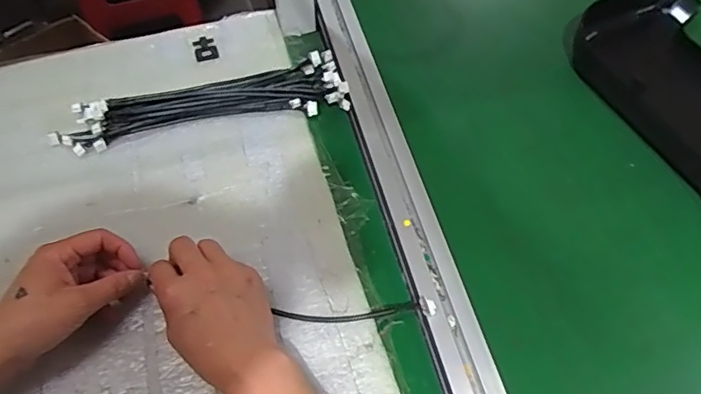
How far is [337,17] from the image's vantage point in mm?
672

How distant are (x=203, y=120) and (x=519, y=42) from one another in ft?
1.144

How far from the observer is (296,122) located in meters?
0.564

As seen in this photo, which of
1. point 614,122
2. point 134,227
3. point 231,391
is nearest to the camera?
point 231,391

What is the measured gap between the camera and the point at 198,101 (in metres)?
0.570

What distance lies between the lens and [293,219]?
500 millimetres

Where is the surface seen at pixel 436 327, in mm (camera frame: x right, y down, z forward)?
(71, 107, 453)

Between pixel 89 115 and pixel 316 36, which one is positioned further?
pixel 316 36

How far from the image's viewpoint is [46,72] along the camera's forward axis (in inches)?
23.32

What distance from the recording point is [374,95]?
597 millimetres

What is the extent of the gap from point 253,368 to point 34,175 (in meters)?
0.307

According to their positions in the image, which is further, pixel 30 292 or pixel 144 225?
pixel 144 225

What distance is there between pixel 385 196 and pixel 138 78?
0.286 m

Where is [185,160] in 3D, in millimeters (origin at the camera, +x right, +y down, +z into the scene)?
(-160, -35, 535)

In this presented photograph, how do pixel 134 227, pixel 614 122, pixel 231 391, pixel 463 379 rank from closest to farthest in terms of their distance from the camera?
pixel 231 391 → pixel 463 379 → pixel 134 227 → pixel 614 122

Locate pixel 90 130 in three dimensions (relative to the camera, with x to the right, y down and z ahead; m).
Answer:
(-0.254, -0.065, 0.540)

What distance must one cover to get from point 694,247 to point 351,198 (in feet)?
1.036

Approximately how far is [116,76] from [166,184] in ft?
0.467

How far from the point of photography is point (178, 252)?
42.6 centimetres

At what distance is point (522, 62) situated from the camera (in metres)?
0.585

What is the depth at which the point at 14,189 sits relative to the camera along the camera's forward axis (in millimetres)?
517

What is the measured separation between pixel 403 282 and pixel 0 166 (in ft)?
1.326
